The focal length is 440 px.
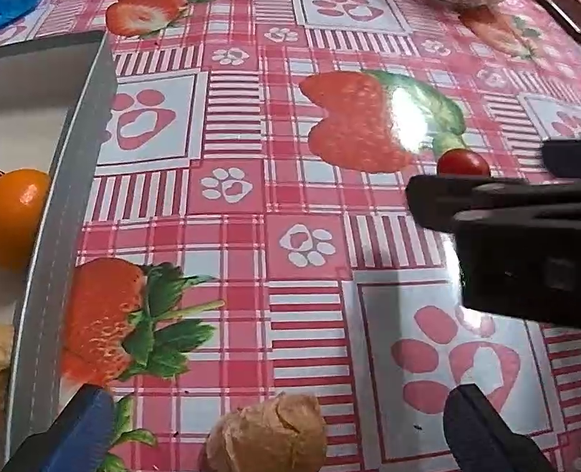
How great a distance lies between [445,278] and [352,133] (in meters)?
0.080

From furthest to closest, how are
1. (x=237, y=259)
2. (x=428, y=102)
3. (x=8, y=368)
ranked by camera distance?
(x=428, y=102) > (x=237, y=259) > (x=8, y=368)

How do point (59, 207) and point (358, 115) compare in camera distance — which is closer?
point (59, 207)

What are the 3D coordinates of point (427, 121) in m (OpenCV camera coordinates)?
(0.068, -0.058, 0.206)

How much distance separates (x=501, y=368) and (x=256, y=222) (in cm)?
10.4

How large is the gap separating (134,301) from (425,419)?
103mm

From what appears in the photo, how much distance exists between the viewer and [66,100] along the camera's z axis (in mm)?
195

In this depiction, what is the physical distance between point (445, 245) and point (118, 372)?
0.126m

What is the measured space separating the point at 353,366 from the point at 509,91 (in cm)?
20.0

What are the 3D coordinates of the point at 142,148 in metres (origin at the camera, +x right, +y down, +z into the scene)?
(-0.064, -0.039, 0.182)

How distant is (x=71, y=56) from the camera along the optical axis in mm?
183

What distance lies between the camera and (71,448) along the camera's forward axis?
78mm

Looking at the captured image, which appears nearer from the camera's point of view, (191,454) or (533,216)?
(533,216)

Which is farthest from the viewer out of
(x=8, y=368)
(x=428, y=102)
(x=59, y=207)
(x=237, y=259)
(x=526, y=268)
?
(x=428, y=102)

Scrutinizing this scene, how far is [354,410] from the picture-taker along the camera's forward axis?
0.413ft

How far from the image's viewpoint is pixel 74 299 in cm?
13.9

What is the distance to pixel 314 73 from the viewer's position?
0.221m

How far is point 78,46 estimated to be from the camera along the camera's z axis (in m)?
0.181

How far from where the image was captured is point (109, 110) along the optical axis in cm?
19.2

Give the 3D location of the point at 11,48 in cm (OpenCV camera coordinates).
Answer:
(-13.9, -9.8, 17.5)

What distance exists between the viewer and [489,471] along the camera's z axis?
77 mm

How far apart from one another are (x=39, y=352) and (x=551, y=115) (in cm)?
27.8

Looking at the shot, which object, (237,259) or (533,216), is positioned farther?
(237,259)
